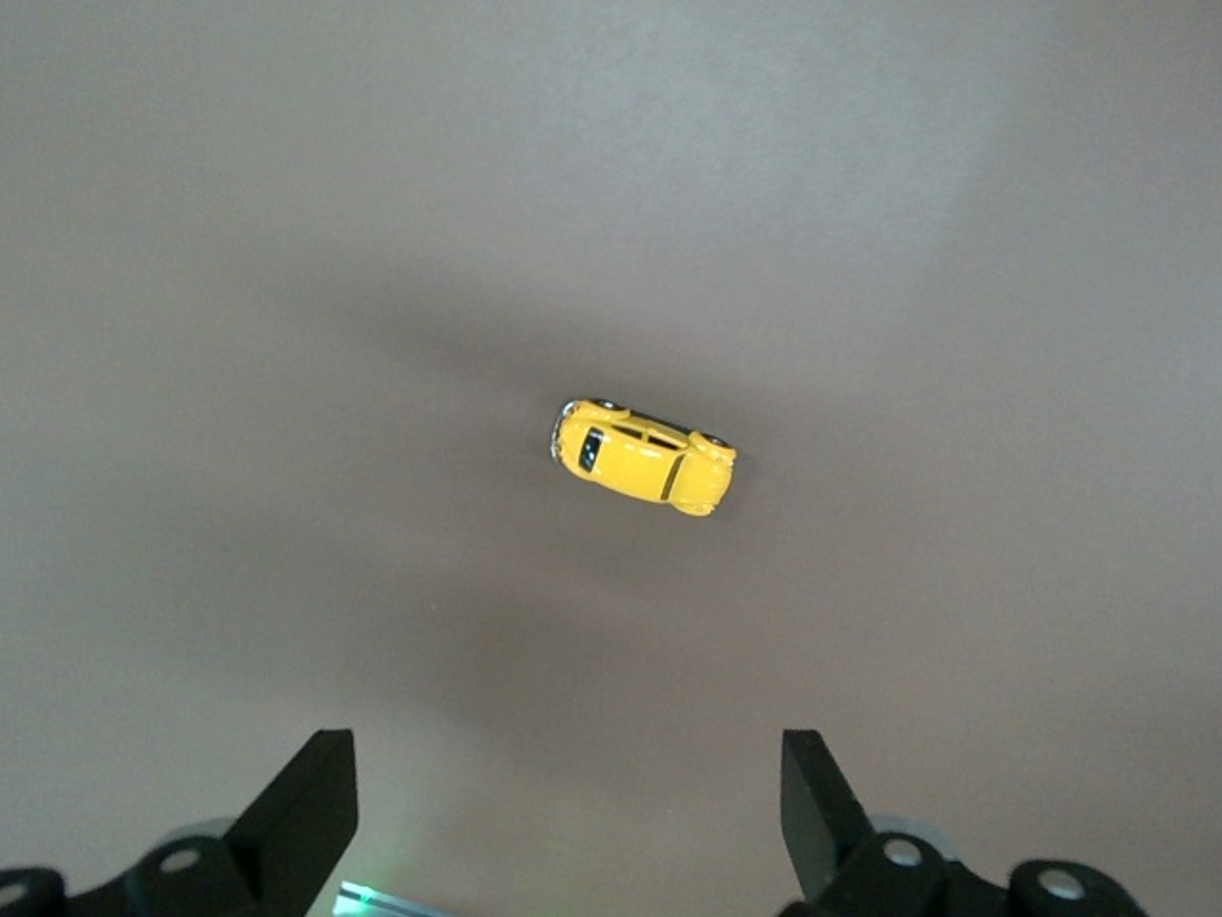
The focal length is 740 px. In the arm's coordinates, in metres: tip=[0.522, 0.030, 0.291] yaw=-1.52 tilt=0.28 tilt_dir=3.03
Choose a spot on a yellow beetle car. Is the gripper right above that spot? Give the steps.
Yellow beetle car: pixel (642, 457)
Where the gripper would land: (621, 391)
Offset right in the picture ~ 0.014 m
Offset up in the picture ~ -0.029 m
Picture right, in the arm's axes = (cos(yaw), sin(yaw)) = (cos(-1.52), sin(-1.52)) = (0.051, -0.999)
Picture up, in the arm's axes = (-sin(yaw), cos(yaw)) = (0.999, 0.051)
Move = offset right * picture right + offset up * picture up = 0.014 * (0.051, -0.999) + (-0.029) * (0.999, 0.051) = (-0.028, -0.015) m
Goal = tip + move = (0.522, 0.030) + (-0.028, -0.015) = (0.494, 0.015) m
Length of the move = sqrt((-0.028)**2 + (-0.015)**2) = 0.032 m
Lined up (within 0.02 m)? 0.032 >= 0.02, so no
